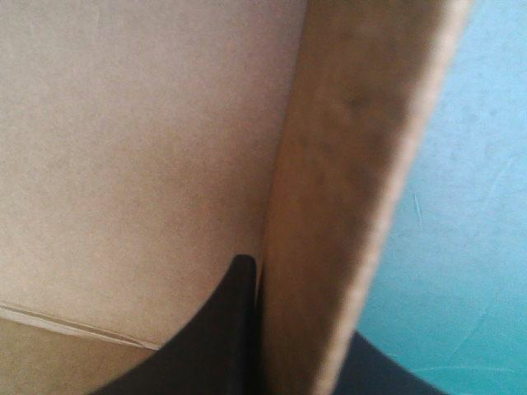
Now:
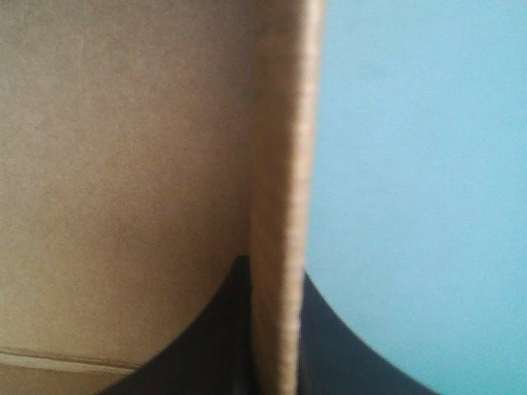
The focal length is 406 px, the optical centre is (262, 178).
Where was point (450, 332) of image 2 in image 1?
out of view
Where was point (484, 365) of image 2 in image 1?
out of view
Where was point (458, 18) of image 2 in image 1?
out of view
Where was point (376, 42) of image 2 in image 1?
out of view
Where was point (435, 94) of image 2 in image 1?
out of view
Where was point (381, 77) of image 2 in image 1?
out of view
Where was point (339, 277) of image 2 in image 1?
out of view
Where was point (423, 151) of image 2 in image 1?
out of view
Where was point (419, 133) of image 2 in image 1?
out of view
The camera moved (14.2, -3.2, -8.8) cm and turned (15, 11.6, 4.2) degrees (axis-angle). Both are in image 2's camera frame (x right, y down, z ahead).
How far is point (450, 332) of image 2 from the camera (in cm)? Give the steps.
Same point in image 1: out of view, so can't triangulate
Depth ≈ 27.2 cm
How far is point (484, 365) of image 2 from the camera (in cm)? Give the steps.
Same point in image 1: out of view, so can't triangulate
Depth ≈ 27.5 cm
